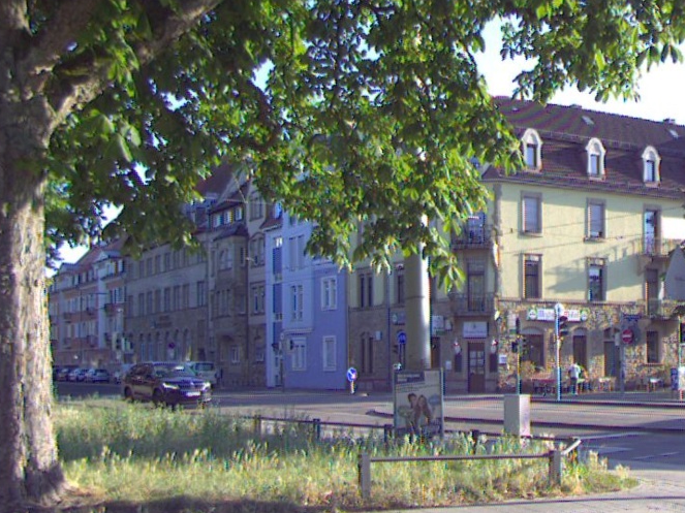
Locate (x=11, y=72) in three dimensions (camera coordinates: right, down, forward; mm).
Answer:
(-2427, -1297, 8110)

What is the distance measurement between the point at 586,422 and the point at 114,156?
14.8 m

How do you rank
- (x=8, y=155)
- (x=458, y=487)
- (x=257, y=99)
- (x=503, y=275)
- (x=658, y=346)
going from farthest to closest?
1. (x=658, y=346)
2. (x=503, y=275)
3. (x=257, y=99)
4. (x=458, y=487)
5. (x=8, y=155)

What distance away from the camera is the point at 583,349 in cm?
5748

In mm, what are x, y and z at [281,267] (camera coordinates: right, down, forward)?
(-4192, 842, 74558)

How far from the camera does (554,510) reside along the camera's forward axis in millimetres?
8199

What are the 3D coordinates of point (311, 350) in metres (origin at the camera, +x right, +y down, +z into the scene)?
(-1.93, 6.23, 70.25)

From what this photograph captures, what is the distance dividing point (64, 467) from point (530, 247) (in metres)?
48.0

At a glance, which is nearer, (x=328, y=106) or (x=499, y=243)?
(x=328, y=106)

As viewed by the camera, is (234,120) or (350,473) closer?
(350,473)

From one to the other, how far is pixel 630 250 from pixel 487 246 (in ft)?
34.8

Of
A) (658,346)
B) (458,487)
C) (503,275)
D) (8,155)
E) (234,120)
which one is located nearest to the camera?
(8,155)

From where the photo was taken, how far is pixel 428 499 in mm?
8783

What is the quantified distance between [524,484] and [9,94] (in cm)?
546

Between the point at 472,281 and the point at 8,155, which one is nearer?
the point at 8,155

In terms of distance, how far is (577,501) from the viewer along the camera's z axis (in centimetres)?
872

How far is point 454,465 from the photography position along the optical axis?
1035cm

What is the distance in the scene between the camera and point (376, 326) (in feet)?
205

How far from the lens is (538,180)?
56.9 meters

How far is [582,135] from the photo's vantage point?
2308 inches

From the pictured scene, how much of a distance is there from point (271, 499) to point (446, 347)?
47904 mm

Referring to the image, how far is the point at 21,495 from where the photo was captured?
790 cm

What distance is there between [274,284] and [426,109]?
216ft
